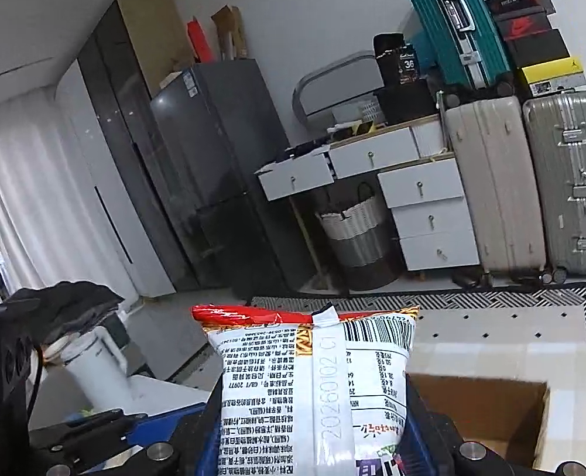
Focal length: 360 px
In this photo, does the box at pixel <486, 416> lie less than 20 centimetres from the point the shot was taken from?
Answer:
No
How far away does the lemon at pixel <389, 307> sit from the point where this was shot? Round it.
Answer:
This photo doesn't show any lemon.
